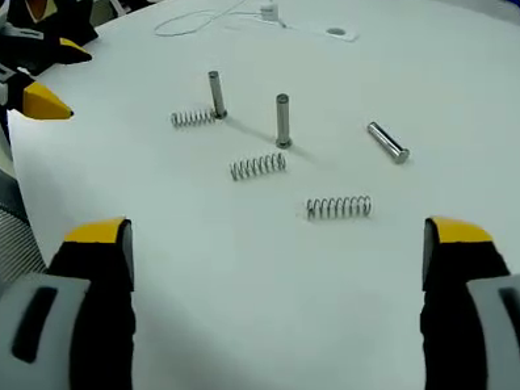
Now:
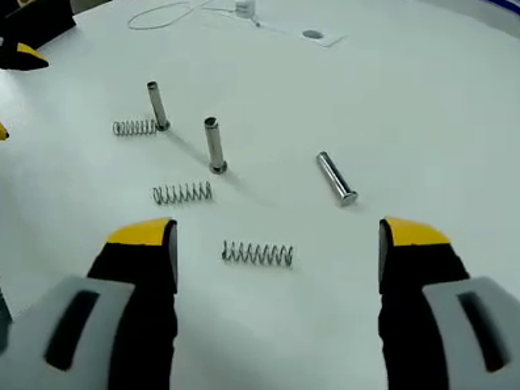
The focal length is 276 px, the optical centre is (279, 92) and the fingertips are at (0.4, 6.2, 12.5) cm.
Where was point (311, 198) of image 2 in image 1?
[369, 160]
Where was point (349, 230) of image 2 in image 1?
[408, 182]
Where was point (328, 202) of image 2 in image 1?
[385, 161]
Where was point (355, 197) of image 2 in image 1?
[407, 154]
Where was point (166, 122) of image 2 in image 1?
[223, 111]
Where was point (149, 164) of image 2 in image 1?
[215, 147]
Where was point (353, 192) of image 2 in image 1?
[406, 150]
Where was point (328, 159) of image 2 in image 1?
[377, 127]
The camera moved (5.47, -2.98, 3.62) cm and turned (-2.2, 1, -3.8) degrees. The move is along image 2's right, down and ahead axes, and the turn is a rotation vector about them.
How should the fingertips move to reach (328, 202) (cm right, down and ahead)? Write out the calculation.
Match in image 1: (385, 161)
Lens distortion: too large to triangulate
Depth ≈ 22.4 cm
Right of the camera ≈ 4.3 cm
Down from the camera ≈ 9.6 cm
From the fingertips = (right, down, depth) - fingertips = (4.3, 9.6, 22.4) - (0.4, 6.2, 12.5) = (3.9, 3.4, 9.9) cm
Between the fingers? no
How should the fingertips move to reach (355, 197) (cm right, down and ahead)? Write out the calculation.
Match in image 1: (407, 154)
Lens distortion: large, but it mostly cancels out here
With the camera's turn undone = (407, 154) rotated by (2.2, -1, 3.8) degrees = (396, 151)
Disparity in y = 151 - 197 = -46 px
Pixels from centre = 151 - 92 = 59 px
Depth = (focal length · move down - pixels from centre · move ahead) / disparity = (276 · (-2.98) - 59 · 3.62) / (-46) = (-822.48 - 213.58) / (-46) = -1036.06 / (-46) = 22.5 cm
Right of the camera ≈ 6.7 cm
Down from the camera ≈ 9.3 cm
From the fingertips = (right, down, depth) - fingertips = (6.7, 9.3, 22.5) - (0.4, 6.2, 12.5) = (6.3, 3.1, 10.0) cm
Between the fingers? no
